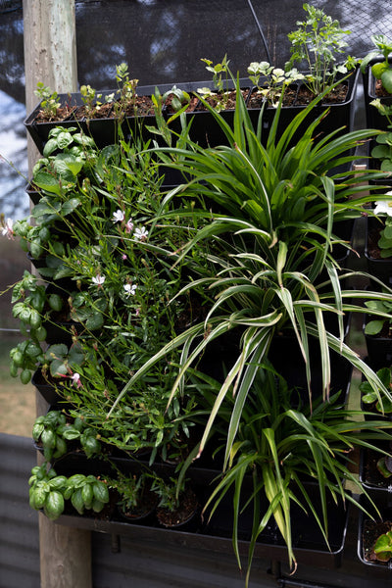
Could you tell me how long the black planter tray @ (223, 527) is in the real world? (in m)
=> The span of the black planter tray @ (223, 527) along its longest direction is 0.55 meters.
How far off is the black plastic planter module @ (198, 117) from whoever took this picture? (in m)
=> The z-distance from the camera to the black plastic planter module @ (198, 117) is 1.59 meters.
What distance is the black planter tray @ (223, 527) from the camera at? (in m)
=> The depth of the black planter tray @ (223, 527) is 1.65 meters.
